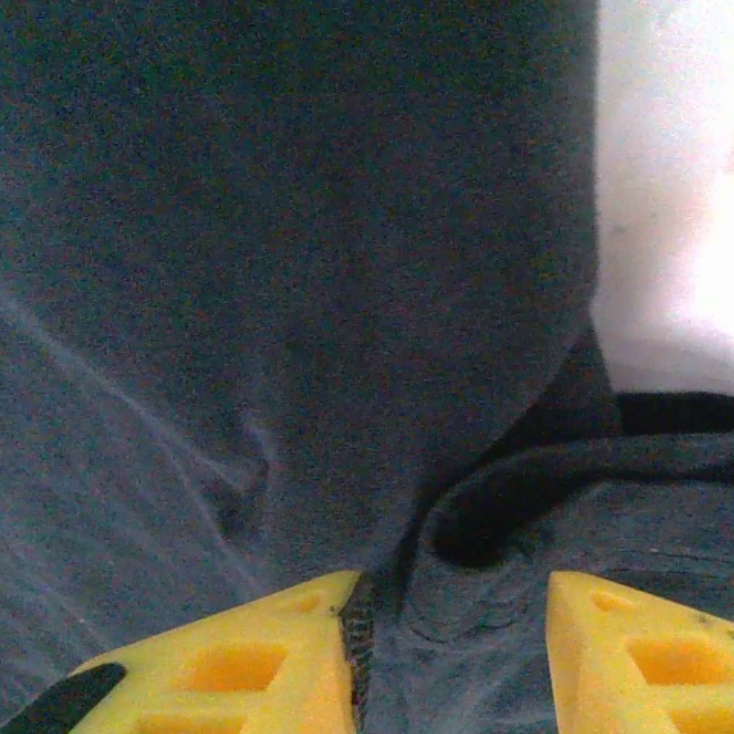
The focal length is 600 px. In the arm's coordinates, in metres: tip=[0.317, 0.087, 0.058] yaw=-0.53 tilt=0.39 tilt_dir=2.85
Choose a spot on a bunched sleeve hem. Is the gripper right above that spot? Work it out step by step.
Bunched sleeve hem: pixel (638, 488)
Going straight down, the gripper lands at: (506, 498)
Gap right in the picture: about 0.024 m
Gap up in the picture: about 0.007 m
Picture right, in the arm's axes = (cos(yaw), sin(yaw)) = (cos(-0.53), sin(-0.53)) = (0.863, -0.506)
Picture up, in the arm's axes = (-sin(yaw), cos(yaw)) = (0.506, 0.863)
Move = gap right * picture right + gap up * picture up = 0.024 * (0.863, -0.506) + 0.007 * (0.506, 0.863) = (0.024, -0.006) m
Target = tip + move = (0.317, 0.087) + (0.024, -0.006) = (0.341, 0.081) m
Length of the move = sqrt(0.024^2 + (-0.006)^2) = 0.025 m
Lined up (within 0.02 m)? 0.025 >= 0.02, so no
